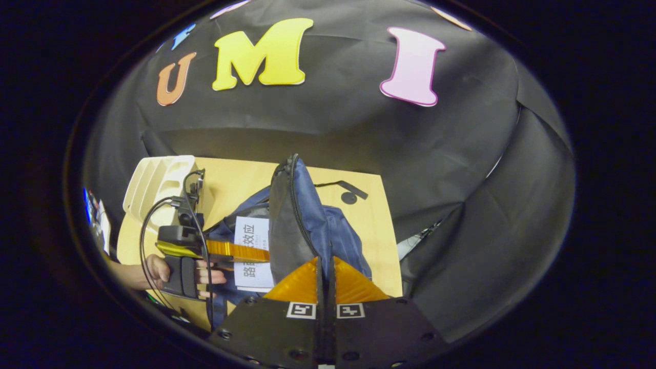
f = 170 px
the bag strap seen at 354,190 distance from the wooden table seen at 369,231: 7.2 inches
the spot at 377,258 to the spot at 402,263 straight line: 36.6 inches
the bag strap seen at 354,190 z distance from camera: 23.4 inches
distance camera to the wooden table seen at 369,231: 19.3 inches
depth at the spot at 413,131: 17.2 inches
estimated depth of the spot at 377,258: 17.0 inches
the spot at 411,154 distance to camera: 20.4 inches
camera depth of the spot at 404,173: 23.7 inches
